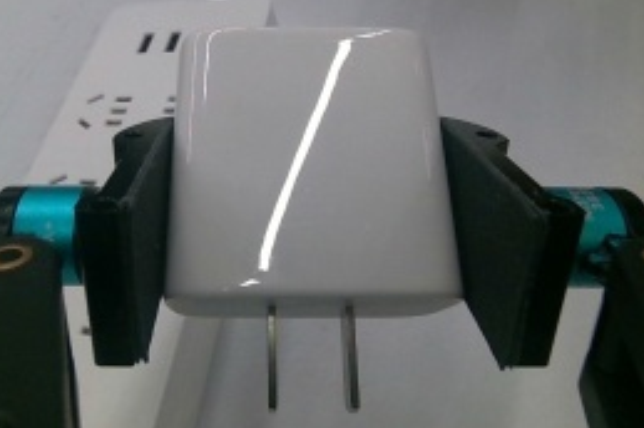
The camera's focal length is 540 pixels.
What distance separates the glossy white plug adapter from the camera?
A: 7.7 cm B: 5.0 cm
A
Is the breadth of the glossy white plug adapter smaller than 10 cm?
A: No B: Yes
B
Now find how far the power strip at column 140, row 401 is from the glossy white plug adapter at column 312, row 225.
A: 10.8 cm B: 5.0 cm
A
